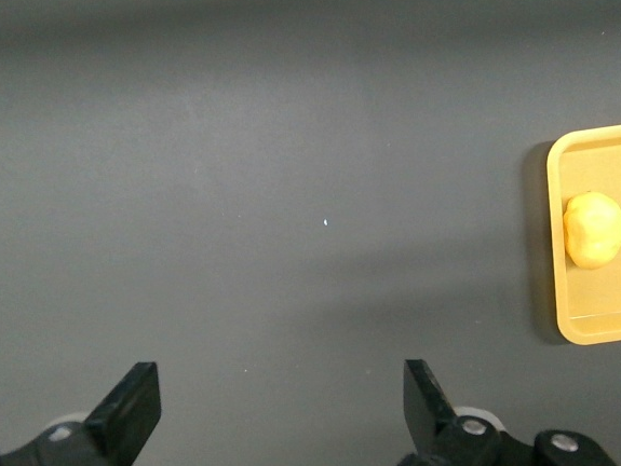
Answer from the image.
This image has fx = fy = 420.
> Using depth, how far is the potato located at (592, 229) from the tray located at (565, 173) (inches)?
Best guess: 3.1 in.
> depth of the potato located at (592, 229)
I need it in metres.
Somewhere near 0.478 m.
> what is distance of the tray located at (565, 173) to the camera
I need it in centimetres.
That's 51.6 cm.
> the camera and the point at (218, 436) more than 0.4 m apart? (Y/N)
Y
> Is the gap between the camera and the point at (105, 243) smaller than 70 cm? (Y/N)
Y
